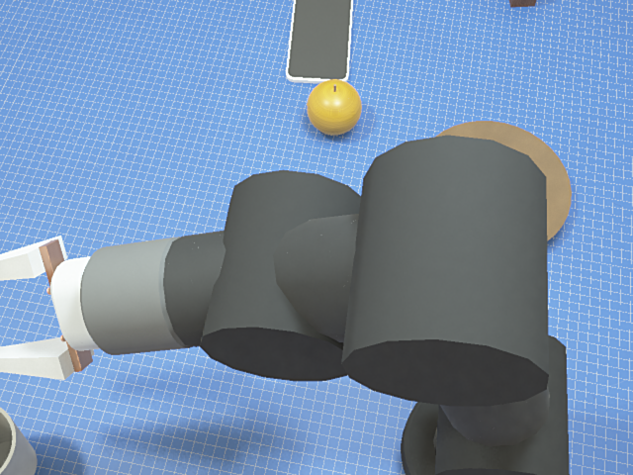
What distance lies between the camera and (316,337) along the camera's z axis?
42.5 cm

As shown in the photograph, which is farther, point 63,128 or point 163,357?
point 63,128

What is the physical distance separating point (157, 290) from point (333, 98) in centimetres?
41.6

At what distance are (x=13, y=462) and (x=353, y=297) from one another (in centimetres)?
40.4

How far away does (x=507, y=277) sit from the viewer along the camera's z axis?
0.334 meters

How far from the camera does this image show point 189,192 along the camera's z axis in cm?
83.4

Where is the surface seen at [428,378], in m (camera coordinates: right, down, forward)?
(0.053, 0.067, 0.362)

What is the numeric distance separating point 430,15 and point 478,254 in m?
0.687

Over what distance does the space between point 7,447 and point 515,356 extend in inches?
21.62

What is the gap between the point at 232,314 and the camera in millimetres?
432

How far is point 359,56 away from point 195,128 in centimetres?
21.8

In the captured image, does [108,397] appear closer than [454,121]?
Yes

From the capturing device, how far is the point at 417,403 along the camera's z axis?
69.4 cm

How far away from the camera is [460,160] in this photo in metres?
0.356

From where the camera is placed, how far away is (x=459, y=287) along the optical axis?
1.071 ft

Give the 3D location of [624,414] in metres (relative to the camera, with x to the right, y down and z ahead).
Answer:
(0.292, 0.167, 0.722)

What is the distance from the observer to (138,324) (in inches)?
18.75

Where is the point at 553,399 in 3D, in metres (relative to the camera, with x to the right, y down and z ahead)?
(0.169, 0.115, 0.543)

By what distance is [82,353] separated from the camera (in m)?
0.533

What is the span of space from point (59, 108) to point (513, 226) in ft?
2.231

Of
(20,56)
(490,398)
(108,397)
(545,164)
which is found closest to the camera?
(490,398)

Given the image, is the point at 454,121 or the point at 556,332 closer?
the point at 556,332

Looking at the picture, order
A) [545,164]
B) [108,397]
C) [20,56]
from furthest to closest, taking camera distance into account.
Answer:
1. [20,56]
2. [545,164]
3. [108,397]
